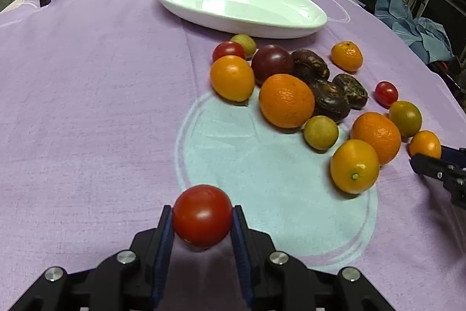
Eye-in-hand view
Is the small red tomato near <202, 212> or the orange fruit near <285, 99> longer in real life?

orange fruit

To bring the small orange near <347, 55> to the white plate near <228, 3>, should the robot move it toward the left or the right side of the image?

left

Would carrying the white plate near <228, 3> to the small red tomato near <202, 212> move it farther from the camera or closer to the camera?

closer

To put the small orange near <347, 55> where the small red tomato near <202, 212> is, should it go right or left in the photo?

left

